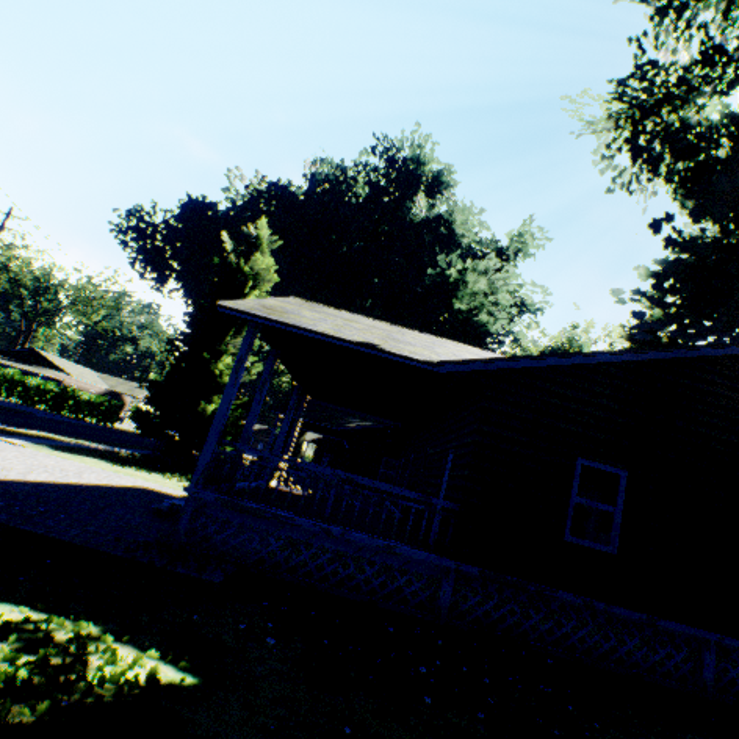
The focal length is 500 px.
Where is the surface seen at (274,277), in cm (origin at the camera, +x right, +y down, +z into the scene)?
(-502, -511, 2736)

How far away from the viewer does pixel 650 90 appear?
1606cm

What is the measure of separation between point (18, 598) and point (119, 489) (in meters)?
9.75

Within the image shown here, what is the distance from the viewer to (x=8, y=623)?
4.97m

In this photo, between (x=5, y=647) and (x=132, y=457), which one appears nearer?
(x=5, y=647)

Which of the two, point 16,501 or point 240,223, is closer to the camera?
point 16,501

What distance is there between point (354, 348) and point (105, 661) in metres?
6.18

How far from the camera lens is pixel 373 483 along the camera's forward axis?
9.79m

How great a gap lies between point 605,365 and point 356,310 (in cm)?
3401

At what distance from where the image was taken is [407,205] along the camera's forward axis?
2165 inches

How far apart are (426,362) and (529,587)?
14.9ft

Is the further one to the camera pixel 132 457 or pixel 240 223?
pixel 240 223

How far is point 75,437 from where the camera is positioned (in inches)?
1083

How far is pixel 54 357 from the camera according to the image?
72435mm

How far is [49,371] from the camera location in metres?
67.8

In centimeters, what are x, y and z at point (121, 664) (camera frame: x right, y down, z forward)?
(-212, 253, 466)

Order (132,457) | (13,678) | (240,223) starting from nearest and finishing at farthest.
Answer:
(13,678) < (132,457) < (240,223)

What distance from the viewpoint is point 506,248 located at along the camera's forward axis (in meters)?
56.0

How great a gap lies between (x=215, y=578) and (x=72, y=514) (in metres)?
3.73

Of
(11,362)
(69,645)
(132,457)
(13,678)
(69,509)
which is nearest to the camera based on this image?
(13,678)

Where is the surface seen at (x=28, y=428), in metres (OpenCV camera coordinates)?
(-17.09, 2.81, 26.76)

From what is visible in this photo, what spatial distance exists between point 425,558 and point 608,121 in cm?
1983

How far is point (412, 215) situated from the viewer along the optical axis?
5751 centimetres
